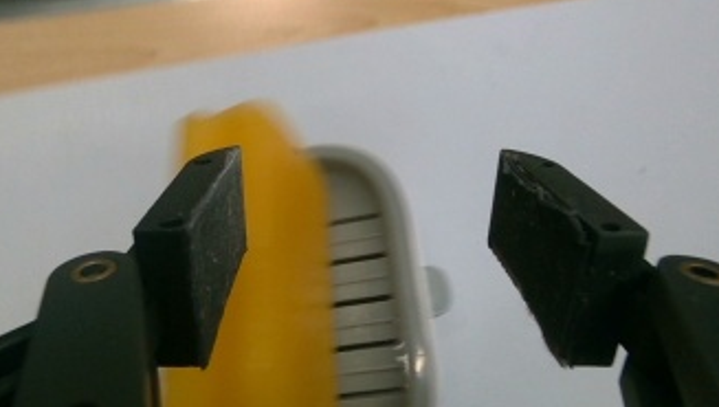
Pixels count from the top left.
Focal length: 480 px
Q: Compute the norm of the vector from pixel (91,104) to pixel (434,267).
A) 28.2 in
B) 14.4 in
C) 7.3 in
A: C)
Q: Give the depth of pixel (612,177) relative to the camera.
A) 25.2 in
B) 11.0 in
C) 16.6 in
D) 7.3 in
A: B)
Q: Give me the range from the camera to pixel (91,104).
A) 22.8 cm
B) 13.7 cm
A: A)
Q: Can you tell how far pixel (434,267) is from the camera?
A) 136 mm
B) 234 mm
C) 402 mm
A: B)
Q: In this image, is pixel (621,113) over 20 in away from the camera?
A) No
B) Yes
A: A)
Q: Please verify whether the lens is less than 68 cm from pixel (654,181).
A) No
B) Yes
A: B)
